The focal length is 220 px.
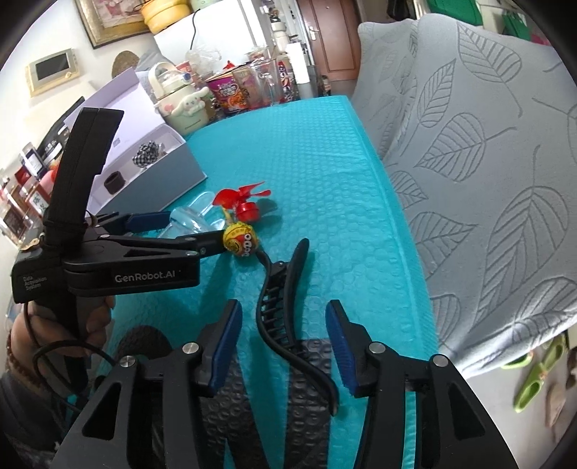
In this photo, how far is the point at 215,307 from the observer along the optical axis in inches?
5.93

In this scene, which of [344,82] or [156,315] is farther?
[344,82]

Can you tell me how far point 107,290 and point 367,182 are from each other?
0.648ft

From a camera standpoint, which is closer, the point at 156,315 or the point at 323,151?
the point at 156,315

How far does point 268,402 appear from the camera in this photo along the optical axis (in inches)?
4.07

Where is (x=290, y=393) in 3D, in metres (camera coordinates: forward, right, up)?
(0.104, 0.004, -0.082)

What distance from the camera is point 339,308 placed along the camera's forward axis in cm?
10.3

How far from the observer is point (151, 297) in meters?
0.17

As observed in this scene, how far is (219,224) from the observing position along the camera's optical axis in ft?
0.65

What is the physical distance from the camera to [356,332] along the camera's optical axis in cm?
8.5

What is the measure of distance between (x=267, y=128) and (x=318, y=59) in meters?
3.68

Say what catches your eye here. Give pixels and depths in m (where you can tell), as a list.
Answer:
- black hair clip (285,307): 0.125 m
- lollipop (241,241): 0.155 m
- leaf-patterned chair (487,162)

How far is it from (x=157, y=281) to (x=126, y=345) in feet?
0.36

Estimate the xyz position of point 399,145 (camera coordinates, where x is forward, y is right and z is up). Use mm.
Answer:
(325, 204, 178)

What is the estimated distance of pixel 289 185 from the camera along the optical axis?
0.20 metres

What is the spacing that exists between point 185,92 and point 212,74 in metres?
0.30

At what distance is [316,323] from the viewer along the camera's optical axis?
4.90 inches
